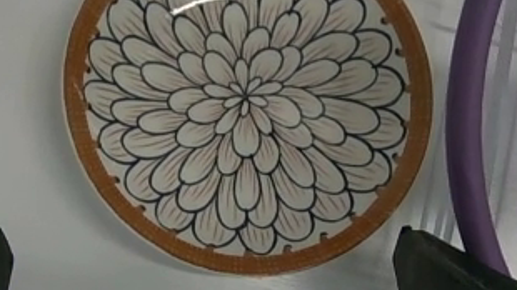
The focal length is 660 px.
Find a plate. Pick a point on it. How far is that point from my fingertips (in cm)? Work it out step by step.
Where the fingertips would meet: pixel (198, 242), depth ~ 14.9 cm
Plate: pixel (249, 89), depth ~ 38.3 cm
Forward = object depth - fingertip depth = 38.3 - 14.9 = 23.4 cm
Right of the fingertips ~ 1.9 cm
Down from the fingertips ~ -6.0 cm
Distance = sqrt(forward**2 + right**2 + down**2) = sqrt(23.4**2 + 1.9**2 + (-6.0)**2) = 24.2 cm
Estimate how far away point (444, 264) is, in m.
0.117
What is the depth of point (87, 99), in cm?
35.1
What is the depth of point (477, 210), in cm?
13.8
